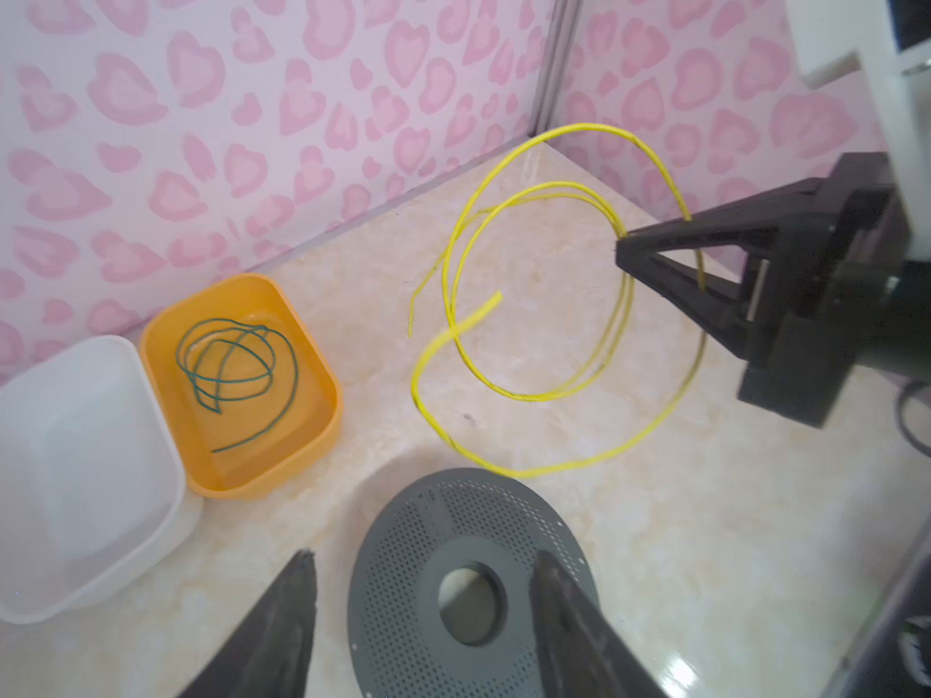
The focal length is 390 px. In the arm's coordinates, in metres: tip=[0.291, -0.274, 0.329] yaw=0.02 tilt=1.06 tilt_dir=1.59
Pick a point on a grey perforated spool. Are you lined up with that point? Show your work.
Grey perforated spool: at (421, 544)
Spot straight below the gripper: (416, 617)
Offset right in the image ≈ 0.004 m
Offset up in the image ≈ 0.049 m
Image right, in the arm's axes = (cos(yaw), sin(yaw)) = (cos(0.02), sin(0.02)) = (1.000, 0.020)
Image up, in the arm's axes = (-sin(yaw), cos(yaw)) = (-0.020, 1.000)
Move = offset right · image right + offset up · image up = 0.004 · (1.000, 0.020) + 0.049 · (-0.020, 1.000) = (0.003, 0.049) m
Target = tip + move = (0.291, -0.274) + (0.003, 0.049) = (0.294, -0.225) m
Distance to move = √(0.003² + 0.049²) = 0.049 m
Lined up (within 0.02 m)? 0.049 ≥ 0.02, so no
